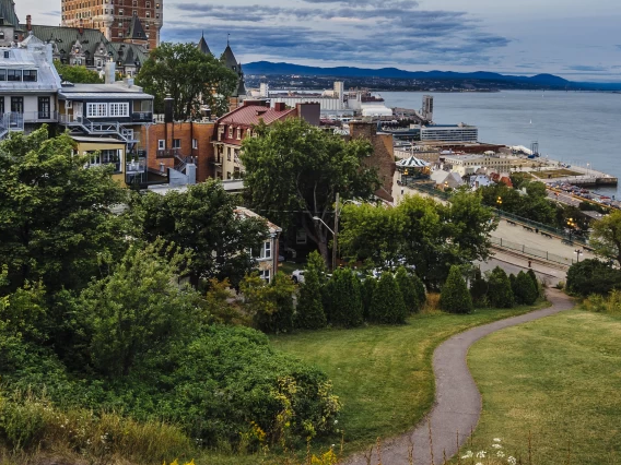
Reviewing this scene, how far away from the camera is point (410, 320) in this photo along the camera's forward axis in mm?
26999

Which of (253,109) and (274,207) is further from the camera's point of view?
(253,109)

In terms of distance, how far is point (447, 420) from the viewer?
14.8m

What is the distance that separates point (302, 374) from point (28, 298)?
17.9 ft

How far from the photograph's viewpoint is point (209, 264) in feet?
83.5

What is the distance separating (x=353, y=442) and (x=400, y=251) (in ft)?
62.5

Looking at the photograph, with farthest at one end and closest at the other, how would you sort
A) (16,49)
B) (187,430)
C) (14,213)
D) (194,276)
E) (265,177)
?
(16,49)
(265,177)
(194,276)
(14,213)
(187,430)

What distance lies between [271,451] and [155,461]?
2985 mm

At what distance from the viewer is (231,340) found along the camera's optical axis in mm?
16743

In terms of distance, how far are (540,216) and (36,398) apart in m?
56.5

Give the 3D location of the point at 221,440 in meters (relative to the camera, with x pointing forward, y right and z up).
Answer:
(11.83, -1.46, -3.45)

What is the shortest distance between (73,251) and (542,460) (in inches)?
406

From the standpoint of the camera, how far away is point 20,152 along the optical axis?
50.7ft

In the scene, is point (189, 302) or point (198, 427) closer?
point (198, 427)

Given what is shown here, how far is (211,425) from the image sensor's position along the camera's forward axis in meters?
12.1

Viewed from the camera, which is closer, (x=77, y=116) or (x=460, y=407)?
(x=460, y=407)

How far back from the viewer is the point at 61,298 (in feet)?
45.8

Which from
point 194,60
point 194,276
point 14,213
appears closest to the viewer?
point 14,213

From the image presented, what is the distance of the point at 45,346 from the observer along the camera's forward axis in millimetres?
13304

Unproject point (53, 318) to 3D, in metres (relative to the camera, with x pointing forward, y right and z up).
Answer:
(13.93, -5.11, -1.65)

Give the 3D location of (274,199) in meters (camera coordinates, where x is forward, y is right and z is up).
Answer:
(33.91, -1.73, 1.79)

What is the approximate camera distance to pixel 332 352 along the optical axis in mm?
21096

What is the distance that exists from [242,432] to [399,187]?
2155 inches
